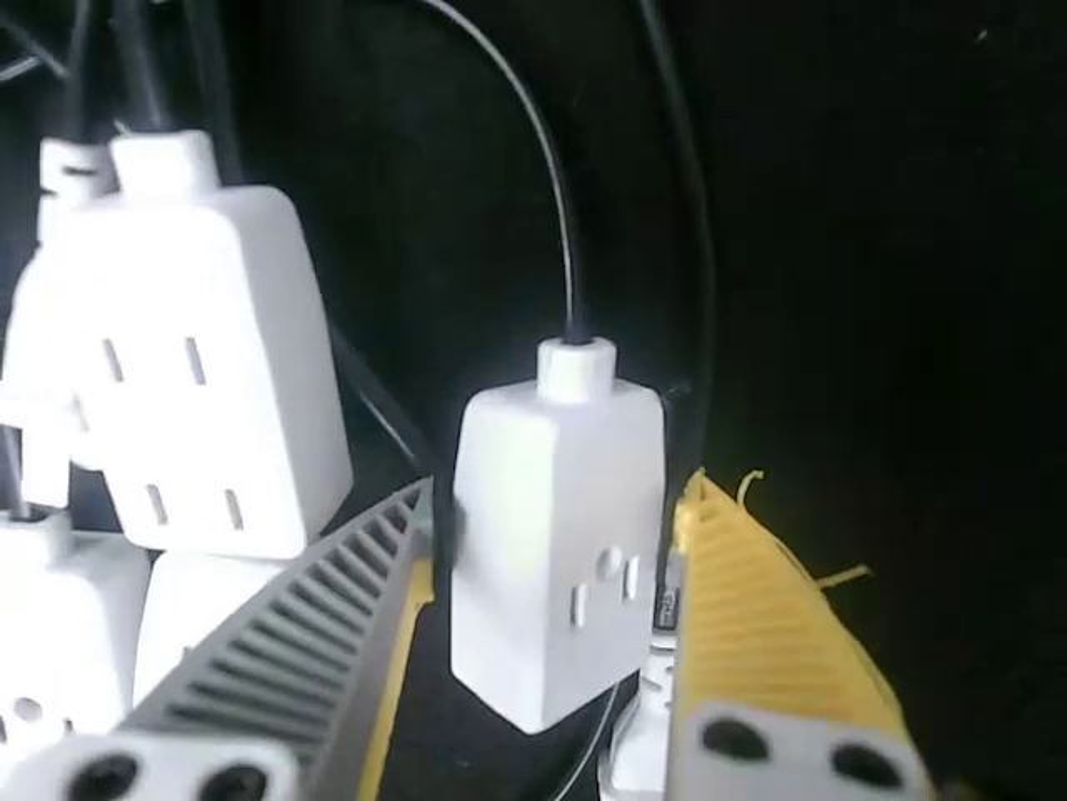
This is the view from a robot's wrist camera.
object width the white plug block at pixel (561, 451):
2.9 centimetres.
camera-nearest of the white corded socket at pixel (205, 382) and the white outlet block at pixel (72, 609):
The white corded socket.
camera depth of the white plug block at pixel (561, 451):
9.6 centimetres.
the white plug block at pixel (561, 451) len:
5.4 centimetres.
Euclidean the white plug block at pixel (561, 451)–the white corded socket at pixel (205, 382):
4.6 centimetres.
